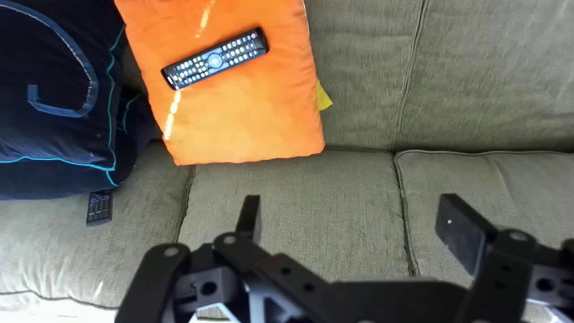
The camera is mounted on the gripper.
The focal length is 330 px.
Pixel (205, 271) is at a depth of 11.1 centimetres.
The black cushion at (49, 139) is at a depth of 63.2 centimetres.
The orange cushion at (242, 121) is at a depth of 70.2 centimetres.
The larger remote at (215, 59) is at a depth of 62.0 centimetres.
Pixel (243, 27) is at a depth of 61.3 centimetres.
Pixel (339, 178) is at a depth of 87.0 centimetres.
